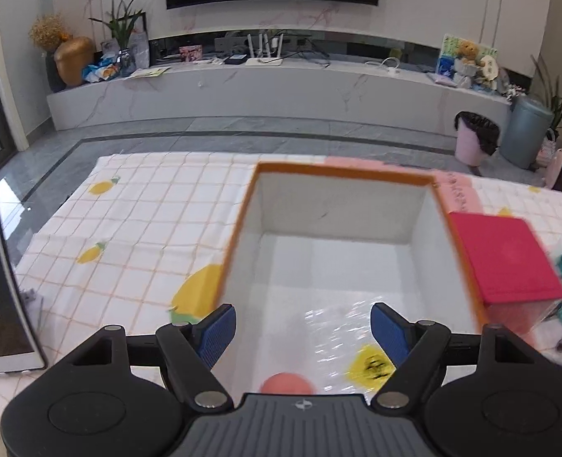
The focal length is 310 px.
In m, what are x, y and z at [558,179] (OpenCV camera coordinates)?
(1.438, -0.268, 1.116)

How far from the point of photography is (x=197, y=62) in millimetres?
1637

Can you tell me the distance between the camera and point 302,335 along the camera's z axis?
1.021 ft

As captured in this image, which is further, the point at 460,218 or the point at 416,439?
the point at 460,218

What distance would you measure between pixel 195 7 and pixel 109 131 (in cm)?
93.6

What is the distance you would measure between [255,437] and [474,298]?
23.1 centimetres

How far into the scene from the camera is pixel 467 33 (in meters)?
1.330

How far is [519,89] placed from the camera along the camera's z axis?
1403mm

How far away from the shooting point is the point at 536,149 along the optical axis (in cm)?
128.2

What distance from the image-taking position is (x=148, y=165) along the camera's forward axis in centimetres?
55.9

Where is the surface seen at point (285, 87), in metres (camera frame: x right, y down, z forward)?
(0.016, -0.756, 1.539)

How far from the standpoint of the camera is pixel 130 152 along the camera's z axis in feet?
4.782

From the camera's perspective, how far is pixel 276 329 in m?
0.317

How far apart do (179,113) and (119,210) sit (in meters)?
1.445

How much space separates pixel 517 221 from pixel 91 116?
2289 millimetres

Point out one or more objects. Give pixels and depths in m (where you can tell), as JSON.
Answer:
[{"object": "crinkly clear plastic sheet", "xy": [335, 315]}, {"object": "magenta-topped block", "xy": [509, 257], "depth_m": 0.237}, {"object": "round salmon-pink ball", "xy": [287, 384], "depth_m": 0.243}, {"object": "lemon-print tablecloth", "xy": [144, 207], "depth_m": 0.469}]

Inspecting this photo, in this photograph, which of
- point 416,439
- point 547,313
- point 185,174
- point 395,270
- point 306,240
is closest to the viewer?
point 416,439

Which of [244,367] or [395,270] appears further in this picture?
[395,270]
